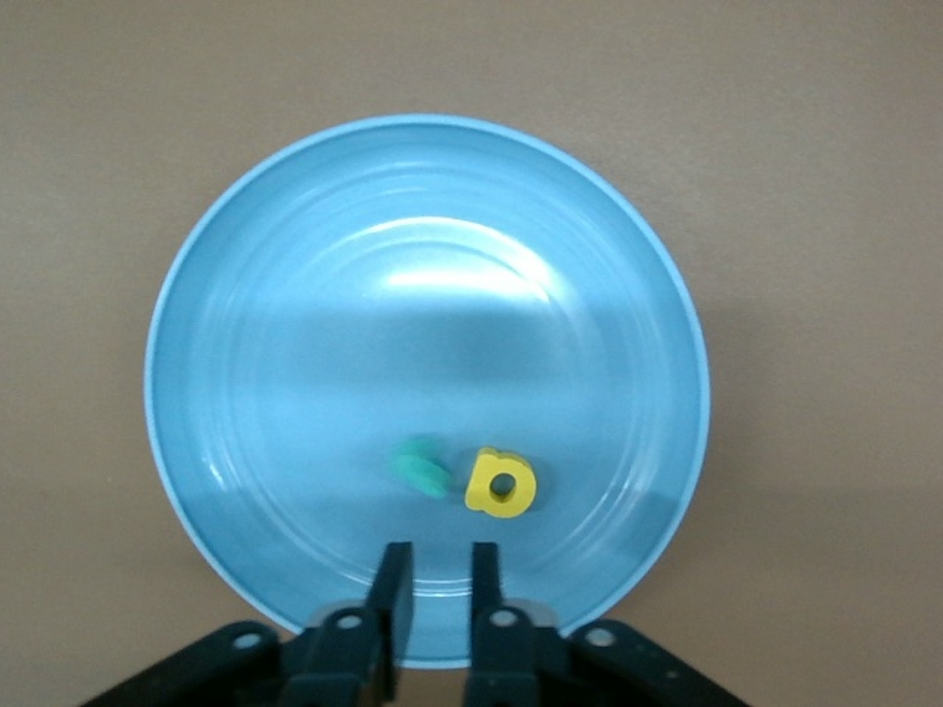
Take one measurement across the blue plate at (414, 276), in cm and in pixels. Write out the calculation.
Physical size ≈ 19.4 cm
Edges: (160, 474), (689, 300)
Size in pixels = √((689 - 160)² + (474 - 300)²) = 557 px
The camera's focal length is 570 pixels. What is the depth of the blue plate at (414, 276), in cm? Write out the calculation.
Depth = focal length × physical size / size in pixels = 570 × 19.4 / 557 = 19.9 cm
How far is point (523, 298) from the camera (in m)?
0.21
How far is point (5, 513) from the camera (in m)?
0.24
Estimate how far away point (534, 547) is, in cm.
22.3
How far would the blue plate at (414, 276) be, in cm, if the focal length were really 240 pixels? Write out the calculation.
Depth = focal length × physical size / size in pixels = 240 × 19.4 / 557 = 8.4 cm
